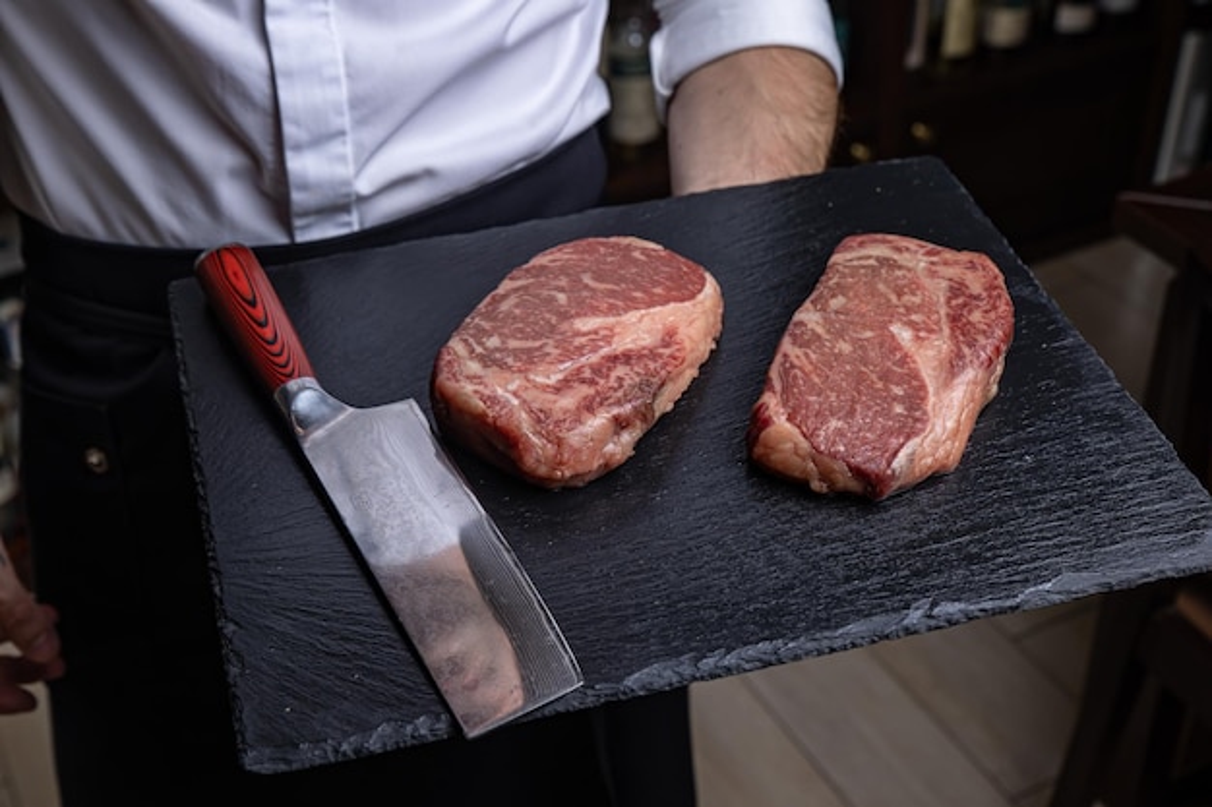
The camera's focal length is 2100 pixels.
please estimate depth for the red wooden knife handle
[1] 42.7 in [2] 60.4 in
1
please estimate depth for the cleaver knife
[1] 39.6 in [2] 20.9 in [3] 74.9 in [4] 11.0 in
1
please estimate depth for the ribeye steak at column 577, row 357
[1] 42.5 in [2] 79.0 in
1
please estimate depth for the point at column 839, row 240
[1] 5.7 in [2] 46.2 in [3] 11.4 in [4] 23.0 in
2
